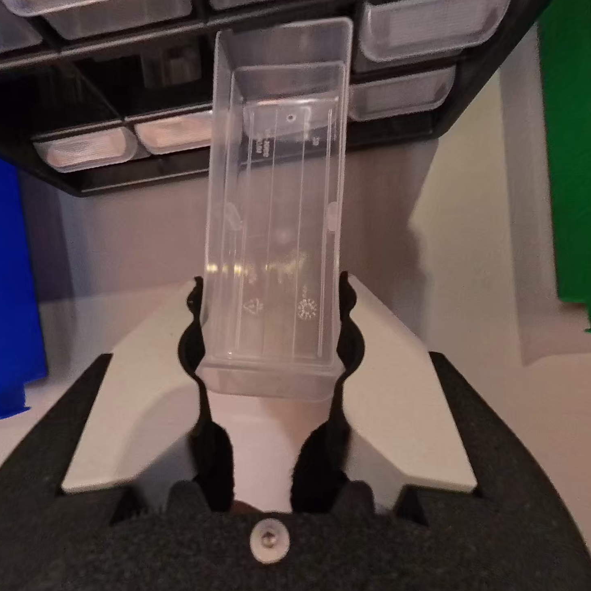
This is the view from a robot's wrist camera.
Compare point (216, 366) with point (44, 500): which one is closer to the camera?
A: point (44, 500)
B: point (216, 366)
A
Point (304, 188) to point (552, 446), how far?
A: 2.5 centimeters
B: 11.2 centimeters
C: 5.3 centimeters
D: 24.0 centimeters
D
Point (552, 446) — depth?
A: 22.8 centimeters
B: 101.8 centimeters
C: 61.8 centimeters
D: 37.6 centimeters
A
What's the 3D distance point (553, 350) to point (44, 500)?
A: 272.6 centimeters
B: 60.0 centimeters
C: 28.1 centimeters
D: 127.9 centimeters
C
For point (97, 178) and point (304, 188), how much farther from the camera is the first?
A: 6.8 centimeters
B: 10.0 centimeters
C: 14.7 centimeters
A
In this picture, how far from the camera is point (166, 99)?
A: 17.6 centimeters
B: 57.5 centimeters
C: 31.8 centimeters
A
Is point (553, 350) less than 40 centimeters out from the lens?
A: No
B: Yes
B
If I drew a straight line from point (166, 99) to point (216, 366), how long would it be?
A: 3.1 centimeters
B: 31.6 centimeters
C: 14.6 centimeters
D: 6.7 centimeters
C
